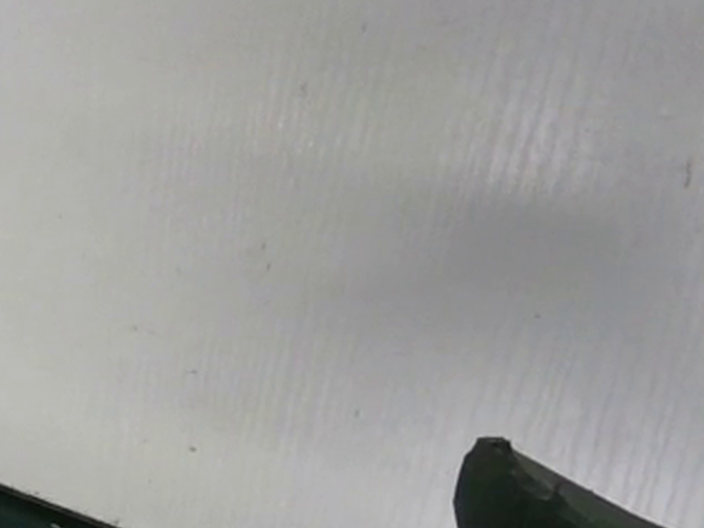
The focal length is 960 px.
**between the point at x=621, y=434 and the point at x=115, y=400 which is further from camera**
point at x=115, y=400

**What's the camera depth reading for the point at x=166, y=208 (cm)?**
33.3

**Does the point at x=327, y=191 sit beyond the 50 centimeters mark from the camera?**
No

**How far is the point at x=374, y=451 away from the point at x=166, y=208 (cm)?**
11.0

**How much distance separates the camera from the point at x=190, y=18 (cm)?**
32.3

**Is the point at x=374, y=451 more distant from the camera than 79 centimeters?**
No

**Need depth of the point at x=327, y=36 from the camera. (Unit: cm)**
31.1

